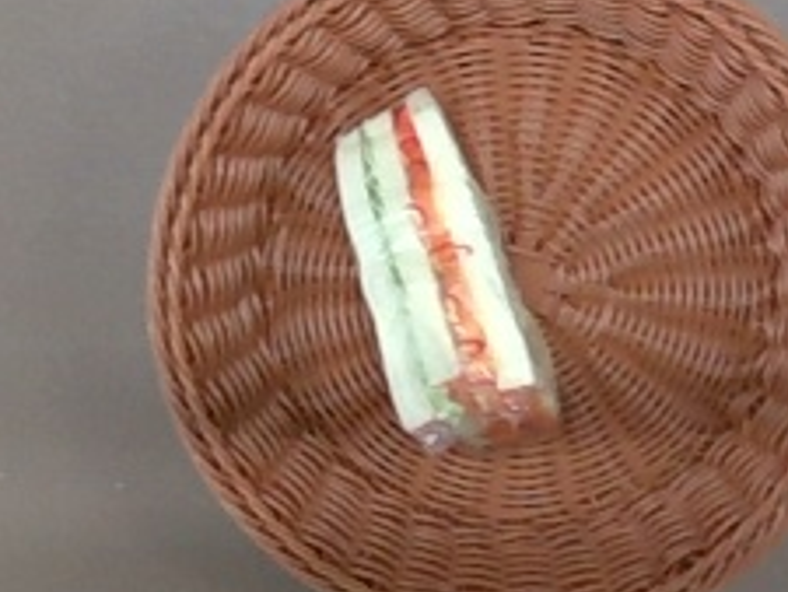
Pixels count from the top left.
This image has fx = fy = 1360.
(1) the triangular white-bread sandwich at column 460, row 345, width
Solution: 5.3 centimeters.
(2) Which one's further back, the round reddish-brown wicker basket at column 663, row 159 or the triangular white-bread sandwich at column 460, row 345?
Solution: The round reddish-brown wicker basket.
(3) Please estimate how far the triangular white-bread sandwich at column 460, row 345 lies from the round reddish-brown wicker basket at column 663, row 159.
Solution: 14.5 centimeters.
